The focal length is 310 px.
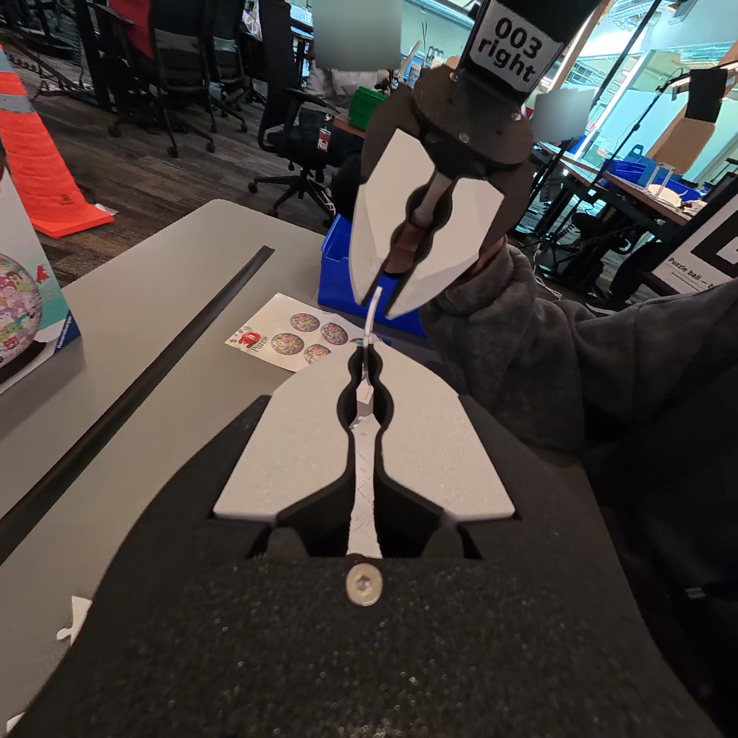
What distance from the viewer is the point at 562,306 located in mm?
411

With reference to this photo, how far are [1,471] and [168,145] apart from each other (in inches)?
121.58

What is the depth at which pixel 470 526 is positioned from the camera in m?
0.061

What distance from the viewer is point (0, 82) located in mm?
1110

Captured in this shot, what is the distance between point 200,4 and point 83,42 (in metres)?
0.932

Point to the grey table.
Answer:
[167, 303]

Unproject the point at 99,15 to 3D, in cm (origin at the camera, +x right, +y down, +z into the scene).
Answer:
(-167.1, -219.0, 191.8)

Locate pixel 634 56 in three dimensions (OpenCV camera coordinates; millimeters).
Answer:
(3861, -4548, 4504)

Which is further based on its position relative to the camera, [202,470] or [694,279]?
[694,279]

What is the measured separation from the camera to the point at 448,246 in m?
0.146

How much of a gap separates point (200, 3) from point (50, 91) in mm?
1393

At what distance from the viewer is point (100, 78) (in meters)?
2.312

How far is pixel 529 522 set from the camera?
0.202ft

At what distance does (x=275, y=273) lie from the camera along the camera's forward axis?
559mm

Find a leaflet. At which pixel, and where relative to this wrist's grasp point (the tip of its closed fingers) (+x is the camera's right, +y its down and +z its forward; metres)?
[295, 331], offset (-0.111, -0.048, 0.330)

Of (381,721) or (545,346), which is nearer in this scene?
(381,721)

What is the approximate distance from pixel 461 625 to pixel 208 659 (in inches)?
1.38

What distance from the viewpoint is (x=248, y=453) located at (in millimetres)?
76

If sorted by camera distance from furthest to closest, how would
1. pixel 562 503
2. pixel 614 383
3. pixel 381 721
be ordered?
pixel 614 383, pixel 562 503, pixel 381 721
